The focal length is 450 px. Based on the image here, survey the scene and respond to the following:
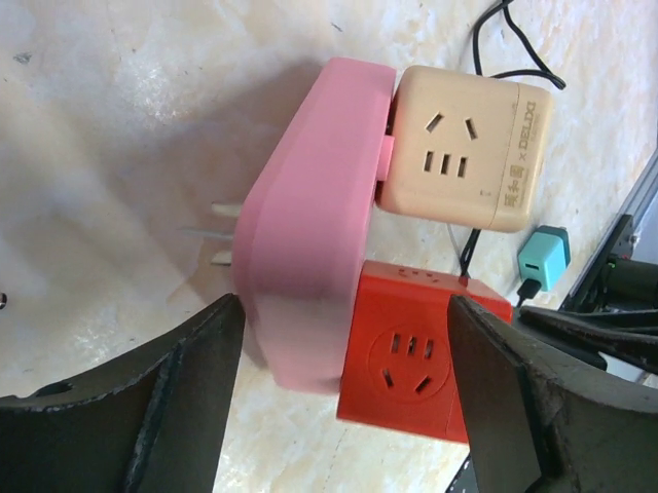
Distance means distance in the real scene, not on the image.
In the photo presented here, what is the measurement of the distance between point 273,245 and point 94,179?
72mm

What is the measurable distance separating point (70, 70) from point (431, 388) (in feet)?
0.536

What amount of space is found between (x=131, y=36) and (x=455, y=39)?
7.70 inches

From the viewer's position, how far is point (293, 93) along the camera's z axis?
20.0cm

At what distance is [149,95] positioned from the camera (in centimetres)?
16.0

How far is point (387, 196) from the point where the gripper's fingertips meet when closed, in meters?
0.045

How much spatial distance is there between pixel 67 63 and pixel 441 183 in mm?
130

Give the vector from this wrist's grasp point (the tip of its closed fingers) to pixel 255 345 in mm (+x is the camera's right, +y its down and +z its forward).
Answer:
(-40, 28, 62)

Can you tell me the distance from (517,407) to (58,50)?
0.162 m

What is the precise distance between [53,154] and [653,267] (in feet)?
1.900

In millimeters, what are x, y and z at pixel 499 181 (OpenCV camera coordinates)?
(62, -24, 160)

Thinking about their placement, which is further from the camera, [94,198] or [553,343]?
[553,343]

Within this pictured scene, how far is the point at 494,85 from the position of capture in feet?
0.527

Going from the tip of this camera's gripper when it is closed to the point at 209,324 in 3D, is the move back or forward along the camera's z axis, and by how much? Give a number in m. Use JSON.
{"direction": "back", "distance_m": 0.035}

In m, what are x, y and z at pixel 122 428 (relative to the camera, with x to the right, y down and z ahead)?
(-0.032, 0.028, 0.069)

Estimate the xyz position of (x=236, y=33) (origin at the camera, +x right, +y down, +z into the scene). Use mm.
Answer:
(-36, -85, 177)

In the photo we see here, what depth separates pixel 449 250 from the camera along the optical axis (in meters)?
0.309

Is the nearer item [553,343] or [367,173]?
[367,173]

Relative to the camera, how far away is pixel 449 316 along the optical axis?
144mm

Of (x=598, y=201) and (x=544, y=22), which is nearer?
(x=544, y=22)

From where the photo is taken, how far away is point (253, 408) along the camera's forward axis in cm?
21.8

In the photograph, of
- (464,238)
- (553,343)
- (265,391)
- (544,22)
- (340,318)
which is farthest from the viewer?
(544,22)

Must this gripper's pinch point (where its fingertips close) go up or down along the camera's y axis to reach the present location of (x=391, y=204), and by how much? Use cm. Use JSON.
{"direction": "up", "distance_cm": 3.5}

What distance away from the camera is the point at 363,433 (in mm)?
281

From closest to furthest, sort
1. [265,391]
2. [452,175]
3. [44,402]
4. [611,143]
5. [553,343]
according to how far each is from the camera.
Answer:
[44,402] < [452,175] < [553,343] < [265,391] < [611,143]

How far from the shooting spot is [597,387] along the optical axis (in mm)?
71

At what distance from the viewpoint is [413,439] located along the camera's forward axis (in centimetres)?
32.1
